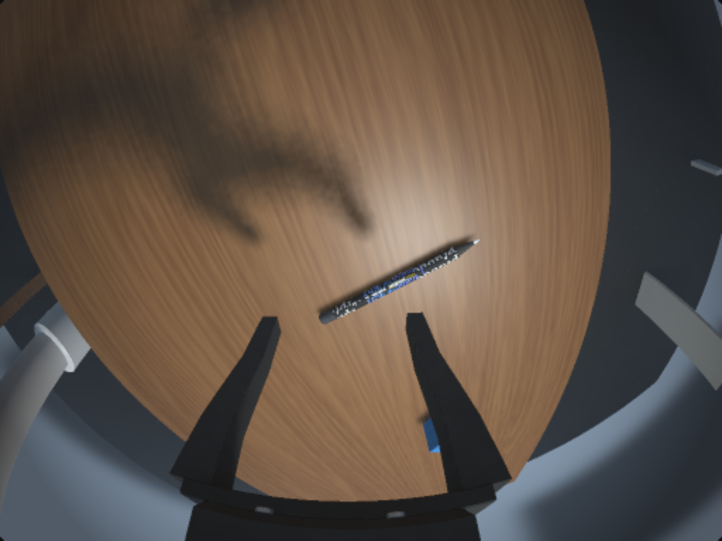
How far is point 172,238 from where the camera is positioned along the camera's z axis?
0.17 meters

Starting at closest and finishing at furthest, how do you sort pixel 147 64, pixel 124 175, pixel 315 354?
pixel 147 64 < pixel 124 175 < pixel 315 354

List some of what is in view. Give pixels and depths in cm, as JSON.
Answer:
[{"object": "pen", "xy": [395, 282], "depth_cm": 19.6}]

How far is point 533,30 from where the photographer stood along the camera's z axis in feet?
0.38

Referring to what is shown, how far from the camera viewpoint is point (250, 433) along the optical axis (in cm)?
30.7

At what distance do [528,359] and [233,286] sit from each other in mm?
313

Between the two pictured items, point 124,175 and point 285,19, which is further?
point 124,175

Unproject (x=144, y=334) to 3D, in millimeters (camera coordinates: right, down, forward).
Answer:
(-220, 65, 218)

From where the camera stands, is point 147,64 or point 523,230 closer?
point 147,64

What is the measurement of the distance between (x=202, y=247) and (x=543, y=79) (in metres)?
0.28

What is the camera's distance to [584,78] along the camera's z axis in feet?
0.43

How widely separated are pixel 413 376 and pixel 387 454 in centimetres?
19.2

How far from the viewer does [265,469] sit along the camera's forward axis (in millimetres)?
376

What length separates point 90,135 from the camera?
0.412 ft

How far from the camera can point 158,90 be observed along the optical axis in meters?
0.12

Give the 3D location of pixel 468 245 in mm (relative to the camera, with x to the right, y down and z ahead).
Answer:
(77, -18, 188)

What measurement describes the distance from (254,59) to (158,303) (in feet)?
0.69

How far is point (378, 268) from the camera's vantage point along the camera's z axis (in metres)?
0.20
